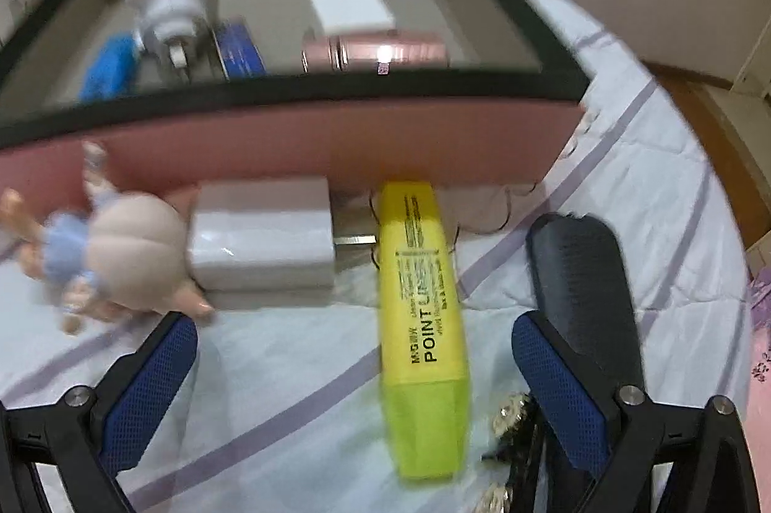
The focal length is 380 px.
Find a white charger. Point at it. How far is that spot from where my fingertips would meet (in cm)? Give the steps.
Where the fingertips would meet: pixel (350, 304), depth: about 13.1 cm
White charger: pixel (255, 234), depth: about 12.1 cm
Forward = object depth - fingertip depth = 12.1 - 13.1 = -1.0 cm
Right of the fingertips: about -3.1 cm
Down from the fingertips: about -2.5 cm
Distance = sqrt(forward^2 + right^2 + down^2) = sqrt((-1.0)^2 + (-3.1)^2 + (-2.5)^2) = 4.1 cm
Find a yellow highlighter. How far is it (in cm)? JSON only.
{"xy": [423, 348], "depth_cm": 10.7}
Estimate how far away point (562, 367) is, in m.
0.077
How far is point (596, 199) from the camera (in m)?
0.151
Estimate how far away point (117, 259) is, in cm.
10.2
